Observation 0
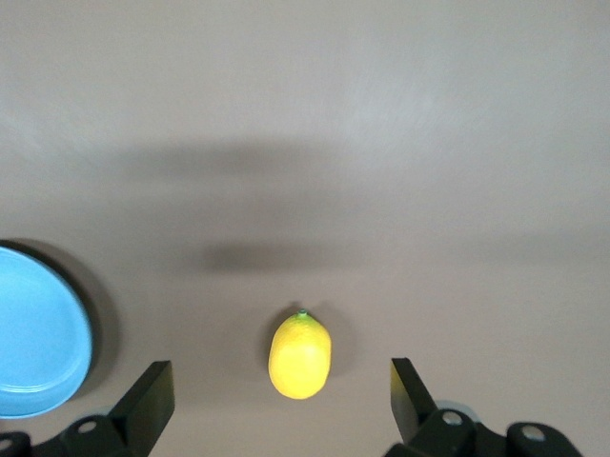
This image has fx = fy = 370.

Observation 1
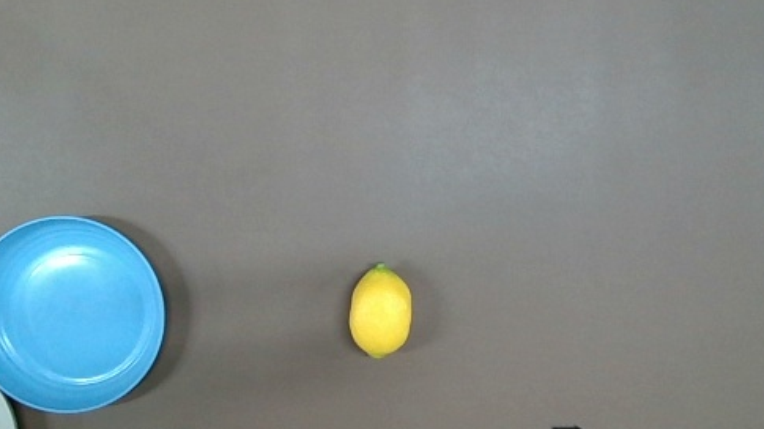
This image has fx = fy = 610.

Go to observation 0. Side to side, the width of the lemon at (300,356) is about 6.1 centimeters.
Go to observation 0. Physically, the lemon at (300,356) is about 8.8 centimeters in length.
